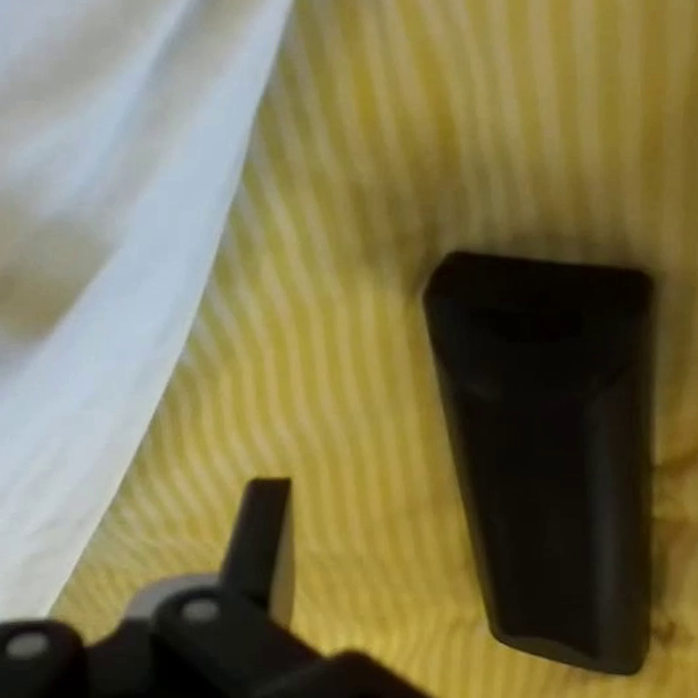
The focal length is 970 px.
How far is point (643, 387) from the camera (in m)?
0.23
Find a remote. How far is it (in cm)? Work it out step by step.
Location: (546, 474)
Opposite edges: (456, 462), (653, 464)
Span in the image = √((653 - 456)² + (464 - 462)²) = 197 px
Real span ≈ 5.2 cm
Depth = focal length · real span / span in the image = 970 · 5.2 / 197 = 25.6 cm
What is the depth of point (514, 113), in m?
0.20
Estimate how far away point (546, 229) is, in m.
0.22
